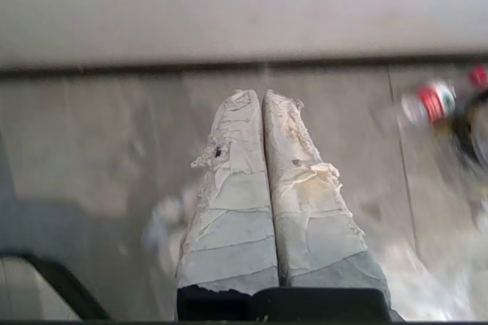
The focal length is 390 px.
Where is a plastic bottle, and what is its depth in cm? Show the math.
Position in the image: (425, 106)
Endpoints: (380, 129), (486, 76)
Size in the image = sqrt((486 - 380)^2 + (129 - 76)^2) = 119 px
Real size ≈ 21.1 cm
Distance from the camera = focal length * real size / size in the image = 390 * 21.1 / 119 = 69.2 cm
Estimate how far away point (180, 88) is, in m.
0.738
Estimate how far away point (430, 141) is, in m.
0.696
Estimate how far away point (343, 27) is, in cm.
62.7
